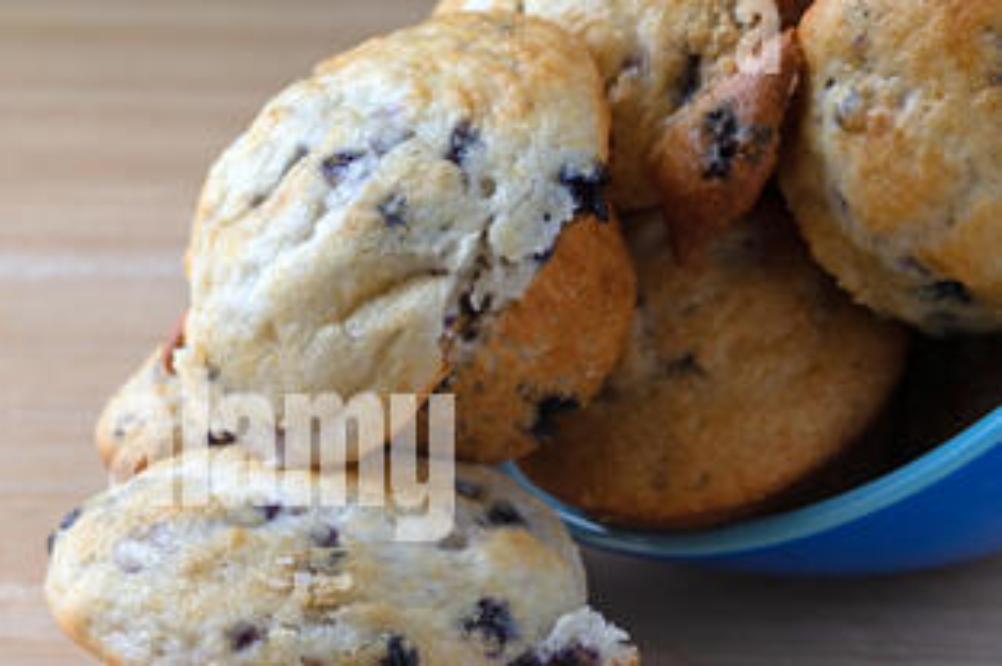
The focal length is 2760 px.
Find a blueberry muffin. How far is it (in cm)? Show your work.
Location: (324, 635)
Opposite edges: (56, 609), (632, 661)
Apparent span = sqrt((632 - 56)^2 + (661 - 609)^2) = 578 px
Actual span ≈ 8.0 cm
Distance = focal length * actual span / apparent span = 2760 * 8.0 / 578 = 38.2 cm
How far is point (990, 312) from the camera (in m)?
0.40
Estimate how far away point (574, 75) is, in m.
0.39
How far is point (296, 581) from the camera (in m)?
0.38
